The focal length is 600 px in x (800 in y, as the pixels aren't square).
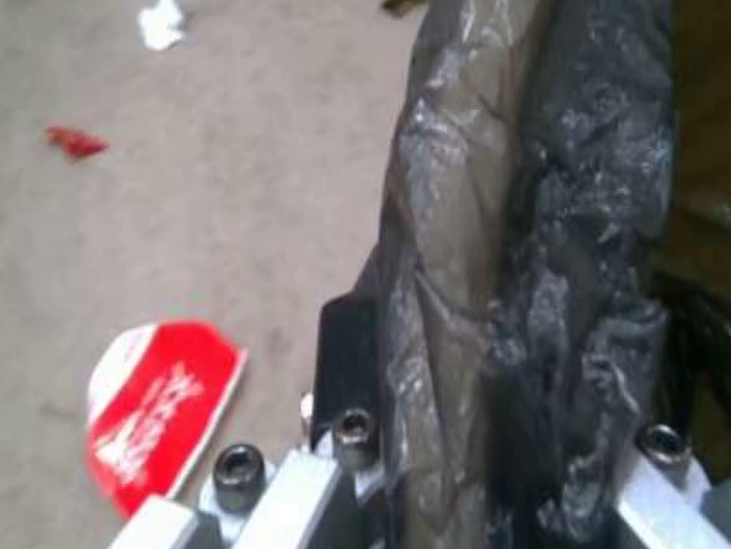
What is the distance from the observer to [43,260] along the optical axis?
733mm

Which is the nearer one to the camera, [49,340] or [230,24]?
[49,340]

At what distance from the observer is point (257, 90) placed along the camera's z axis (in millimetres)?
882

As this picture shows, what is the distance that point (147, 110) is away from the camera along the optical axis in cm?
88.2

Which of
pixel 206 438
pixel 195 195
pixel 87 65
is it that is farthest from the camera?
pixel 87 65

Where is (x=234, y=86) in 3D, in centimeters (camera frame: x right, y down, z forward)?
(-19.5, -20.9, 89.4)

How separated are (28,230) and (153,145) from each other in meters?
0.178

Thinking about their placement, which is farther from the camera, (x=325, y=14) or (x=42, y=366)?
(x=325, y=14)

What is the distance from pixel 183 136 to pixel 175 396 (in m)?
0.342

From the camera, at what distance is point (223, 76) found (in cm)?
90.7

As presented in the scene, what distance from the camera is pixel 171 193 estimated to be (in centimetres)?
76.2

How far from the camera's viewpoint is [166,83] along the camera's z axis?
35.81 inches

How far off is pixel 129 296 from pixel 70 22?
51.1 centimetres

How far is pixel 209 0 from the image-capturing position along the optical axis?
102.2 cm

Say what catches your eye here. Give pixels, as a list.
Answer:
- dark bag liner [532,222]

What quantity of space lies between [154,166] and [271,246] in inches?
8.21

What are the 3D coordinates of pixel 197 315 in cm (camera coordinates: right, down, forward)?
(-18.4, 3.4, 65.9)

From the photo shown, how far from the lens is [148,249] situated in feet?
2.322
